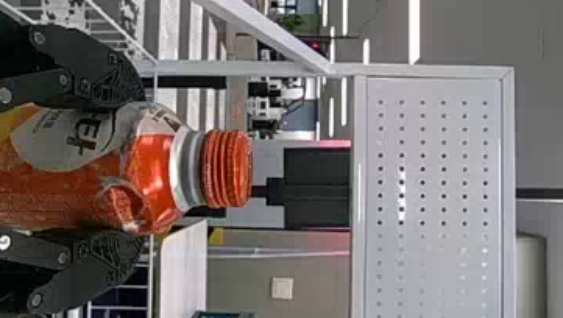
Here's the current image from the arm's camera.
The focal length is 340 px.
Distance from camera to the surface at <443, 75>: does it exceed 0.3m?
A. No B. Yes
B
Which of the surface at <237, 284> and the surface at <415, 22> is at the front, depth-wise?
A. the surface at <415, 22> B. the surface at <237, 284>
B
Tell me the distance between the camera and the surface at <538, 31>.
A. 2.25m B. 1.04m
A
